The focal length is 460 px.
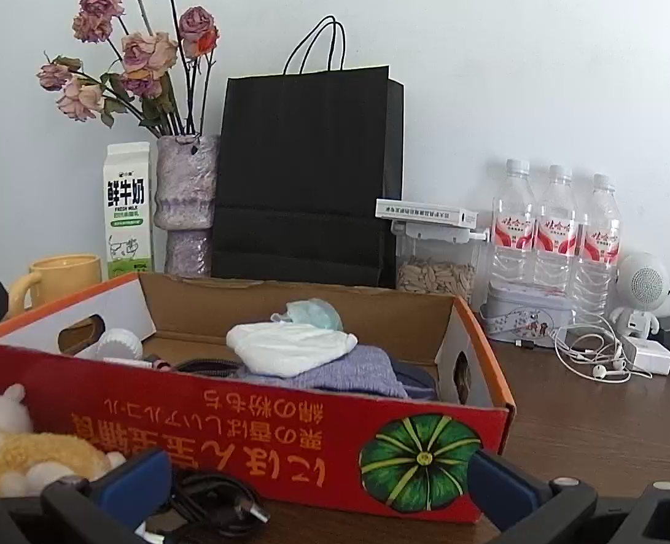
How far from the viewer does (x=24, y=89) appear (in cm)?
92.6

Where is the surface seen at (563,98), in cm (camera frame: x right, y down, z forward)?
(32.7, -26.3, 57.0)

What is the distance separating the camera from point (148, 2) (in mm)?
755

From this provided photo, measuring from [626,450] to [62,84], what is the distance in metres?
0.922

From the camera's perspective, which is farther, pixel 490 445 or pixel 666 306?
pixel 666 306

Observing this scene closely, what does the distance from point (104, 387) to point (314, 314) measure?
7.86 inches

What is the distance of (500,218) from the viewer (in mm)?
585

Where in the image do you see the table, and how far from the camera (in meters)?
[627,454], 0.269 meters

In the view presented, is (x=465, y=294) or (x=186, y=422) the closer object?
(x=186, y=422)

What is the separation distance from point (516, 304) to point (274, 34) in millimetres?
568

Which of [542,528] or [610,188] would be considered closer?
[542,528]

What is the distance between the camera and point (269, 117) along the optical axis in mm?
614

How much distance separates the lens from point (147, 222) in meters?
0.656

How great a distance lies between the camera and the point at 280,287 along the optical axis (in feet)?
1.402

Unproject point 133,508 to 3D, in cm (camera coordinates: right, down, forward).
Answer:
(-5.0, 5.6, 9.3)

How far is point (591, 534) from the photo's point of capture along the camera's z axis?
0.227 feet

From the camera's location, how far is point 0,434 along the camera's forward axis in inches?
6.36

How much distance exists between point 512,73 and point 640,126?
8.02 inches
